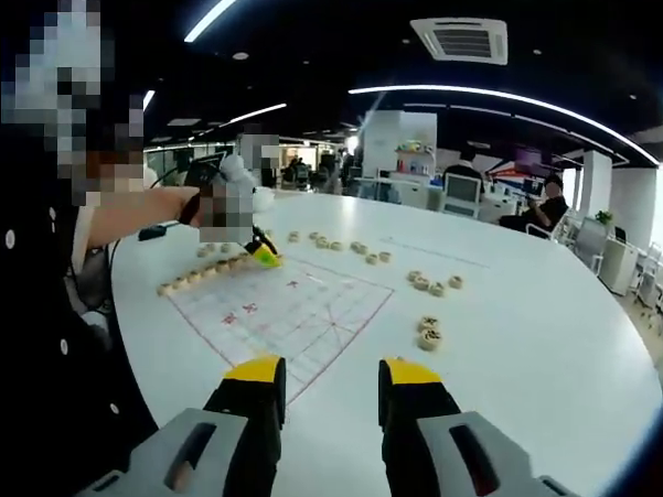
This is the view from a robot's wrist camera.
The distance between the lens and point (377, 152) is 4662 mm.
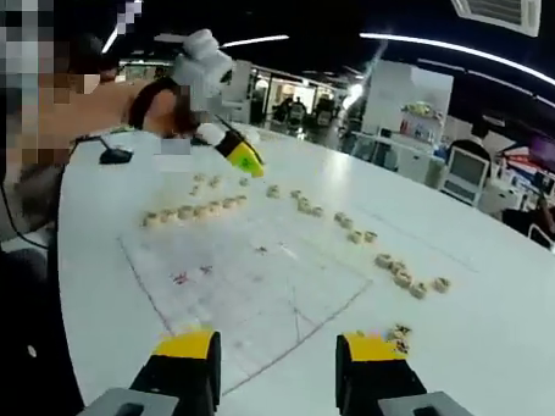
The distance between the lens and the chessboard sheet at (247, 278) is 293 mm.
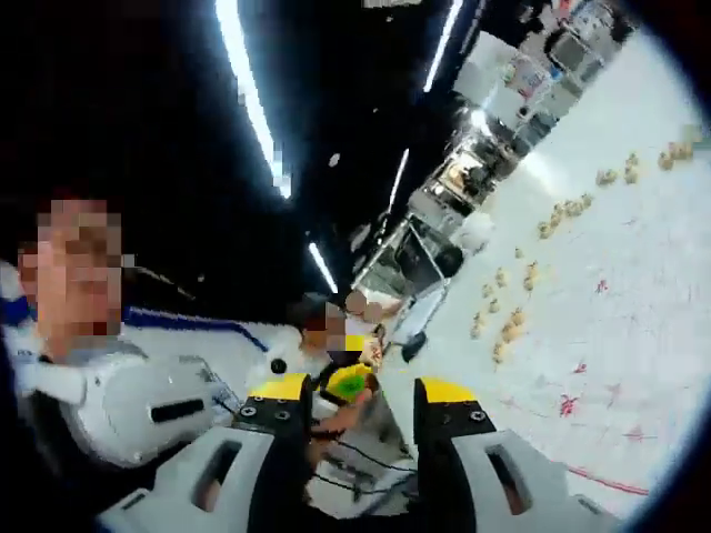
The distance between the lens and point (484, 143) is 4043 mm.
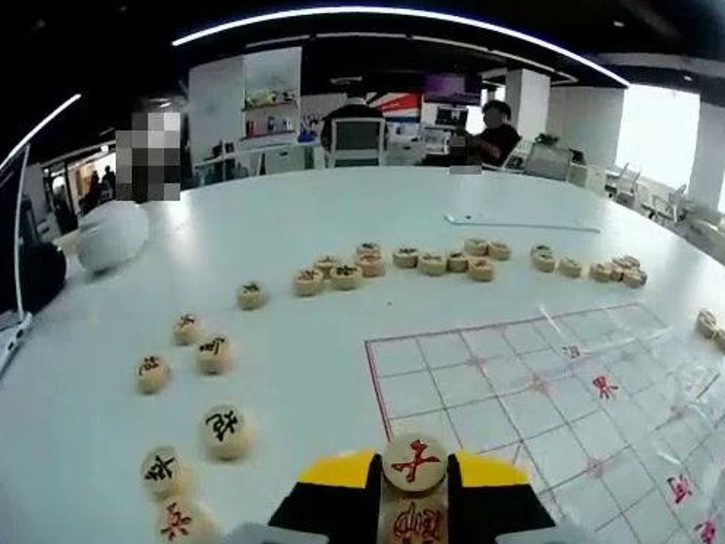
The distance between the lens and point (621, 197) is 3114 mm.
